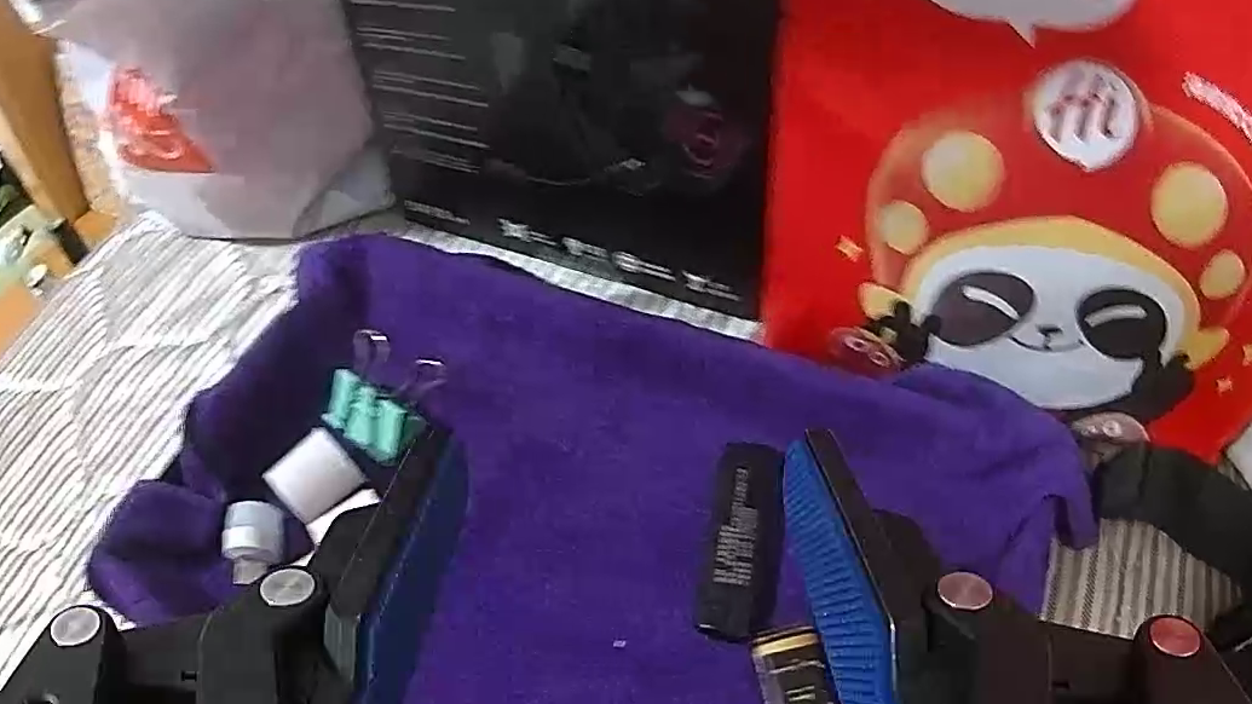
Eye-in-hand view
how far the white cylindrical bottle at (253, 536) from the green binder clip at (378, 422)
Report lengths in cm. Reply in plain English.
approx 7.4 cm
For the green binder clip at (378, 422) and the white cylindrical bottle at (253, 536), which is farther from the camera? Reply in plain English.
I think the green binder clip.
